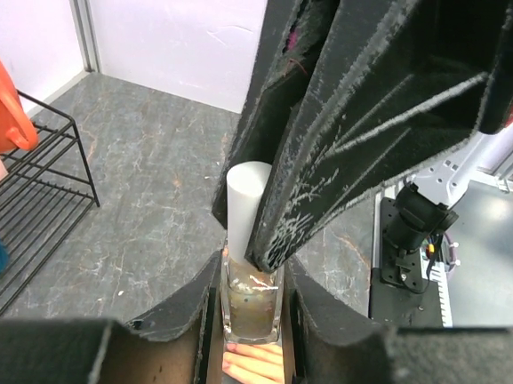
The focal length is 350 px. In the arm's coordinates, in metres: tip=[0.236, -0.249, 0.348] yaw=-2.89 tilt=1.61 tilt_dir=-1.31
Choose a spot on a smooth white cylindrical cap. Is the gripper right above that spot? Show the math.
Smooth white cylindrical cap: pixel (246, 209)
Going straight down, the gripper lands at: (254, 258)
Gap right in the picture ≈ -0.007 m
Gap up in the picture ≈ -0.021 m (measured parallel to the ground, though from here the point appears above the landing spot)
Picture right, in the arm's axes = (cos(yaw), sin(yaw)) = (cos(-2.89), sin(-2.89)) = (-0.969, -0.249)
Picture up, in the arm's axes = (-sin(yaw), cos(yaw)) = (0.249, -0.969)
Move = gap right * picture right + gap up * picture up = -0.007 * (-0.969, -0.249) + (-0.021) * (0.249, -0.969) = (0.002, 0.022) m
Target = tip + move = (0.236, -0.249) + (0.002, 0.022) = (0.238, -0.227) m
Distance to move = sqrt(0.002^2 + 0.022^2) = 0.022 m
Lined up (within 0.02 m)? 0.022 >= 0.02, so no
